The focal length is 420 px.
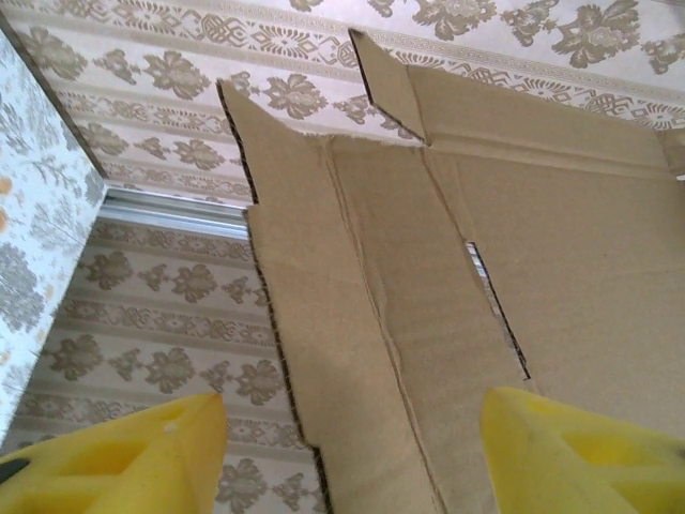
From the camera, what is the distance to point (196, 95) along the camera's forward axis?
0.490 metres

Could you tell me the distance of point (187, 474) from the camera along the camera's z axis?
0.246ft

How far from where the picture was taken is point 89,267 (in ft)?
2.190

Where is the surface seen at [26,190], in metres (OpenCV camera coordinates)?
(-0.371, -0.078, 0.479)

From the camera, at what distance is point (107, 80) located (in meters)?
0.480

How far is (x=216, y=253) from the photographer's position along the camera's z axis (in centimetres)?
70.7

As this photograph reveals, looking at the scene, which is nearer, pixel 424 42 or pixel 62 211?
pixel 424 42

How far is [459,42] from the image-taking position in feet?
1.293

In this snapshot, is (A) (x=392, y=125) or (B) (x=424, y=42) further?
(A) (x=392, y=125)

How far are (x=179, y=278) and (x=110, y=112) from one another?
0.879 ft

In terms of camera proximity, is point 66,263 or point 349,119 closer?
point 349,119

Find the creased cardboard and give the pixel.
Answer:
(450, 301)

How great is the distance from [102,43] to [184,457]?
50.1 cm

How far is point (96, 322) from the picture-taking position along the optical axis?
633 millimetres

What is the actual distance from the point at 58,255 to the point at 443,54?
21.54 inches

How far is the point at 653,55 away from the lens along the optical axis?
38.4 centimetres

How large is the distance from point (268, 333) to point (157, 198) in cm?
29.4

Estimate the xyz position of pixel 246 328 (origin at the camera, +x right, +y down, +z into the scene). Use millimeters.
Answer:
(-158, 112, 662)
